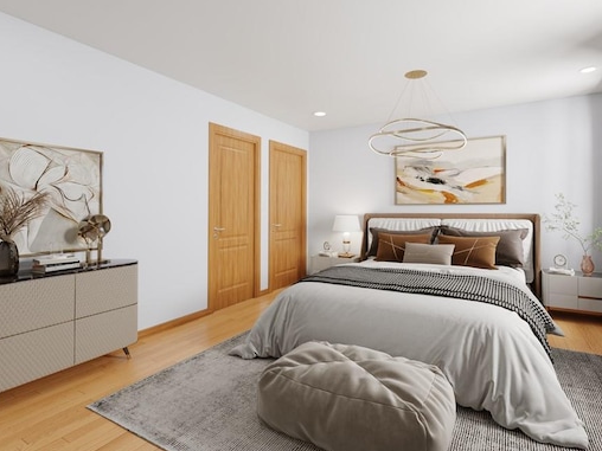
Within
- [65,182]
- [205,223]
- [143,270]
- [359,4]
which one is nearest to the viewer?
[359,4]

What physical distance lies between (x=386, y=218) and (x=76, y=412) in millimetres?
4056

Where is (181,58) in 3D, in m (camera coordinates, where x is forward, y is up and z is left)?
(3.27, 1.49, 1.05)

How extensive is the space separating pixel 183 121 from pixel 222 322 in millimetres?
2197

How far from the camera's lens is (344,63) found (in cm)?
327

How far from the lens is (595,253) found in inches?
160

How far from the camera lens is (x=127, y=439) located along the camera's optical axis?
1976mm

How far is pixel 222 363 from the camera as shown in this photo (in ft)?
9.45

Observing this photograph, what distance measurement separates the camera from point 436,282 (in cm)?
282

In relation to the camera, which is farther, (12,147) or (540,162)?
(540,162)

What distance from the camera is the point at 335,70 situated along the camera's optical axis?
3.44 metres

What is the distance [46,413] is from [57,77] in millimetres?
2376

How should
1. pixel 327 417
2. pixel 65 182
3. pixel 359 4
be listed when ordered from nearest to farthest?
pixel 327 417 → pixel 359 4 → pixel 65 182

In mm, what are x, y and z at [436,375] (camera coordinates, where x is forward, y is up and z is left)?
(1867, -780, -707)

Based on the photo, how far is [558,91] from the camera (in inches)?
156

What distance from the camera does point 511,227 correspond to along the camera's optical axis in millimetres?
4272

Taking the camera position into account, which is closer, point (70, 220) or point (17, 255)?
point (17, 255)

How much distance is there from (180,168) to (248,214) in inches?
49.6

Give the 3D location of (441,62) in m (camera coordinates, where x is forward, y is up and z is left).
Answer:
(3.20, 1.48, -1.28)

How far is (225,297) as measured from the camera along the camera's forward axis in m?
4.59

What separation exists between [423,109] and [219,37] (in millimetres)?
2894

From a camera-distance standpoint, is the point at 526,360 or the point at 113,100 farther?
the point at 113,100

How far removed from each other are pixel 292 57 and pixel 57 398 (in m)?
3.07
